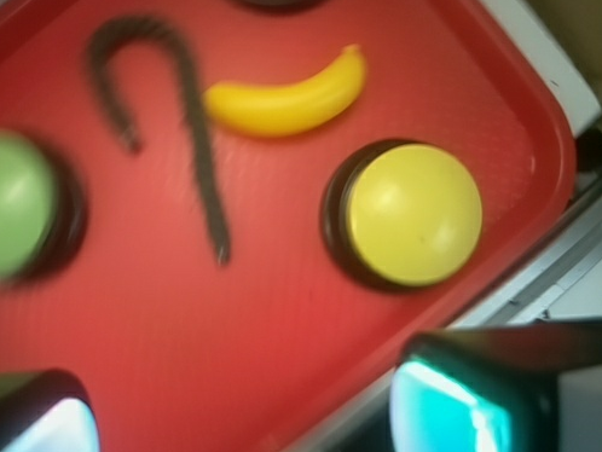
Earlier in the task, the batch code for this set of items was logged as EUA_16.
Q: Please report the distance between the lens and the yellow button seen at column 411, row 213. I need it in centimetres.
A: 21.2 centimetres
Q: Is the point at column 540, row 198 less than 60 centimetres away from where the picture was taken?
A: yes
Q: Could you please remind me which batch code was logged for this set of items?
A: The batch code logged was EUA_16.
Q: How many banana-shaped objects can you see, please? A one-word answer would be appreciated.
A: One
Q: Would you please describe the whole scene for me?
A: A red tray holds a yellow banana-shaped object, a dark hook-shaped object, and round dark-based objects with yellow and green tops. Another dark object is partly visible at the top edge, and the gripper's fingers show along the bottom of the view.
Q: depth from camera for the point at column 382, row 18
I need it in centimetres.
A: 25.5 centimetres
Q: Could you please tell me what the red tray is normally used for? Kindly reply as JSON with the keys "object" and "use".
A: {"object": "red tray", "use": "holding and carrying items"}
Q: Could you estimate how far the banana toy seen at column 288, row 96 is from the camera, in centimetres?
A: 22.4 centimetres
